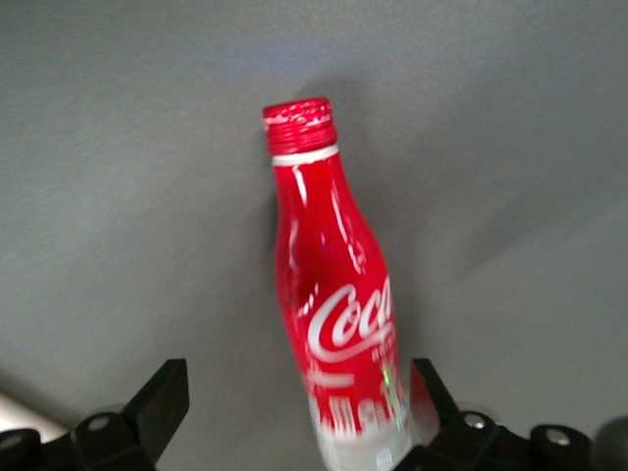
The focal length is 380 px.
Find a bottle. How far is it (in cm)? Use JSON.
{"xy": [338, 304], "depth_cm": 15.0}
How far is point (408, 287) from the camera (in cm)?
19.7
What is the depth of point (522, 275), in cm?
19.8
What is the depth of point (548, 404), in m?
0.232
